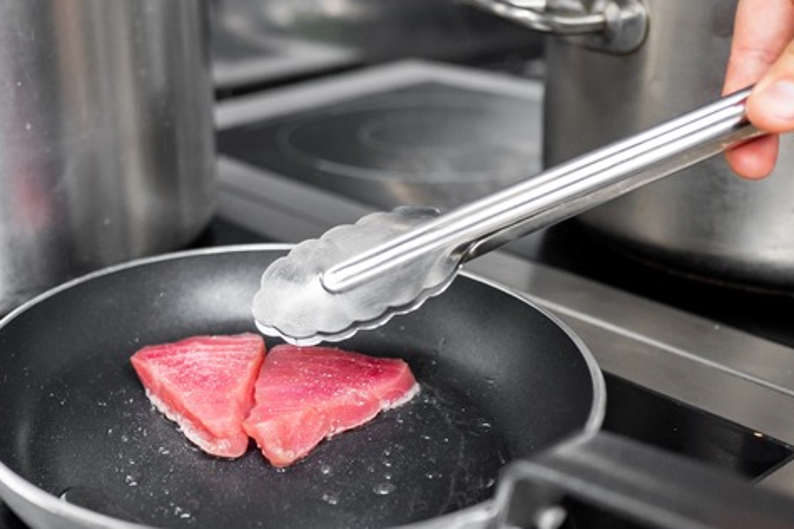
Tip to tip, the tongs scalloped tip at pixel x=351, y=305 measures about 3.0 inches.
To grasp the tongs scalloped tip at pixel x=351, y=305, the gripper must open about 1.5 inches.
Comparing how far the pot handle at pixel x=567, y=12 and the nonstick frying pan at pixel x=248, y=504 are from the camera, the nearer is the nonstick frying pan.
In the real scene, the metal tongs at pixel x=574, y=188 and the raw tuna steak at pixel x=320, y=397 are separated by 4.9 inches, point to point.
